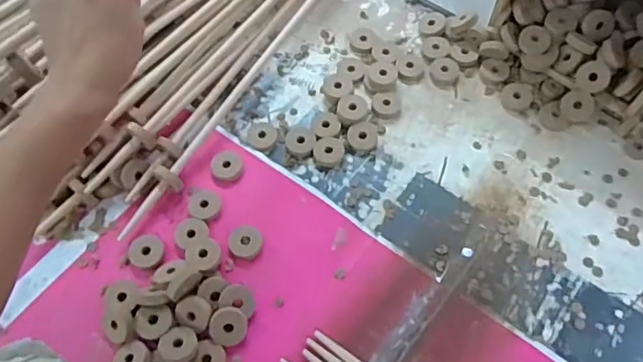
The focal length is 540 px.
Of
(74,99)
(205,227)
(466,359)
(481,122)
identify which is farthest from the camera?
(481,122)

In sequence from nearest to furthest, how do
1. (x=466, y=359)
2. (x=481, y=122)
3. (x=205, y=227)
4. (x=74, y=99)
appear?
(x=74, y=99) → (x=466, y=359) → (x=205, y=227) → (x=481, y=122)

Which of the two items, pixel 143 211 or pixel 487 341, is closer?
pixel 487 341

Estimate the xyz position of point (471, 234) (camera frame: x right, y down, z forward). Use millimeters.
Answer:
(158, 56, 571)

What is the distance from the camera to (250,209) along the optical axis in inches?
23.02

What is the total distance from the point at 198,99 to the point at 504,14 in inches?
14.82

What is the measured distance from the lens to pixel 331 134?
62.5 cm

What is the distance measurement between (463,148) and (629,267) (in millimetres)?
208

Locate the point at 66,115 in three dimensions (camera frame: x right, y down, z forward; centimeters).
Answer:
(-17.3, -4.4, 36.7)

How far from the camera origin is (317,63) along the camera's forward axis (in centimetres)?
67.9

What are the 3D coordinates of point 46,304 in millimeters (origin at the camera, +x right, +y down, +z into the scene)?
(-274, 124, 543)

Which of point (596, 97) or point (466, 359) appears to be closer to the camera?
point (466, 359)

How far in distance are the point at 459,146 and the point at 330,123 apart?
0.151 metres

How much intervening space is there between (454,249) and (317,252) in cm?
14.2

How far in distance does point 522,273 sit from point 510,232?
44mm

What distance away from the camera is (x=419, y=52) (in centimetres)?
67.8

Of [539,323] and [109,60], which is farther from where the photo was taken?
[539,323]

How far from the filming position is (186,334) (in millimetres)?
511

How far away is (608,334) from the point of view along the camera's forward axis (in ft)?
1.709

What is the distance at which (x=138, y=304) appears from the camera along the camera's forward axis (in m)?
0.527

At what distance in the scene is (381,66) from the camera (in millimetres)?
664

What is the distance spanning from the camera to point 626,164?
0.606m

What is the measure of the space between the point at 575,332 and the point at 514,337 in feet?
0.194
